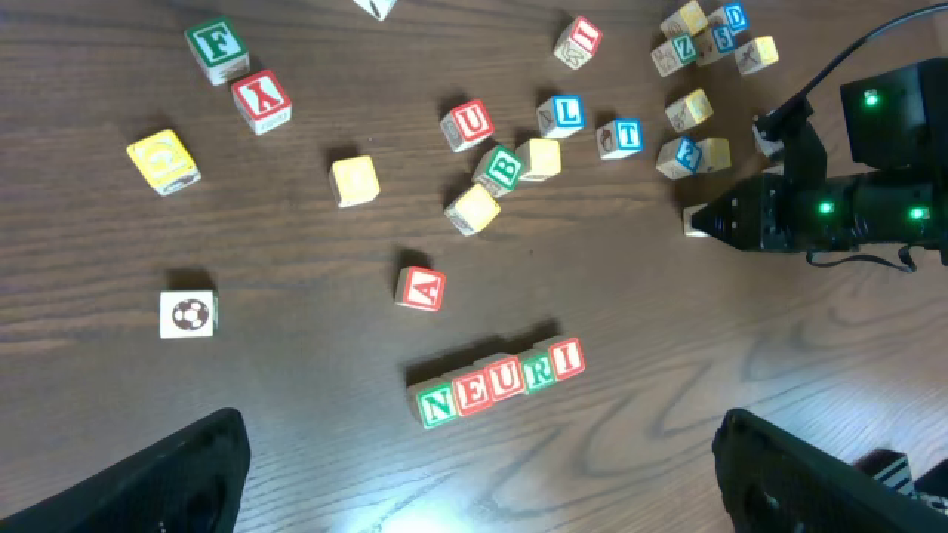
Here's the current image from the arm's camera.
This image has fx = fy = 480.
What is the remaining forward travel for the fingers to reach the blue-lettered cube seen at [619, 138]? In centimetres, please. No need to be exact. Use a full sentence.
To be level with the blue-lettered cube seen at [619, 138], the gripper must still advance 40 centimetres.
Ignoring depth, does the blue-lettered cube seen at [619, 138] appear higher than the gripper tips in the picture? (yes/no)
Yes.
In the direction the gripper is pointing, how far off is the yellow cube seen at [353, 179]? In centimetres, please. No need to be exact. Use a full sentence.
Counting only the direction the gripper points, the yellow cube seen at [353, 179] is ahead of the jaw tips by 29 centimetres.
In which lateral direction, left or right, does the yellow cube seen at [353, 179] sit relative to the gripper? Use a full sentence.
With respect to the fingers, the yellow cube seen at [353, 179] is located on the left.
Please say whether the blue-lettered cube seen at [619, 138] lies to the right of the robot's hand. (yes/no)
yes
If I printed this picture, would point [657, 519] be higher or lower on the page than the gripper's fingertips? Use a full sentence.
Point [657, 519] is lower in the picture.
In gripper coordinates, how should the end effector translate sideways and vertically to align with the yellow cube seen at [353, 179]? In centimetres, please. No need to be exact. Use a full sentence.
In the gripper's frame, pointing the fingers straight at the yellow cube seen at [353, 179] calls for a shift of 9 centimetres to the left and 3 centimetres down.
